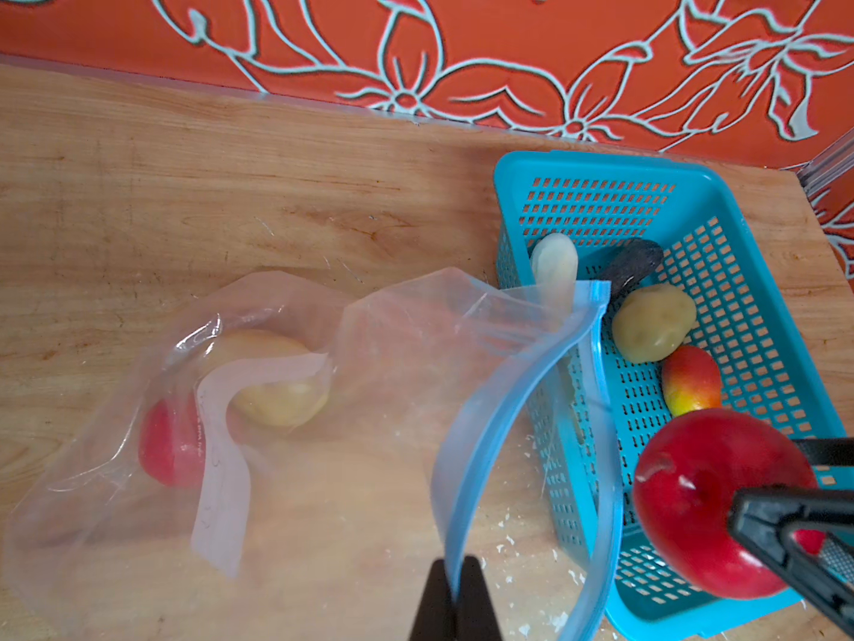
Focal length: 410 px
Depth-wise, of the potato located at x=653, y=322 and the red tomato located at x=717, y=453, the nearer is the red tomato.
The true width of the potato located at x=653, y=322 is 6.7 cm.
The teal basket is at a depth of 41.5 cm.
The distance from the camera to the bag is 29.1 cm.
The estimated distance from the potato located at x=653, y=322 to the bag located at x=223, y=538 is 40.6 cm.
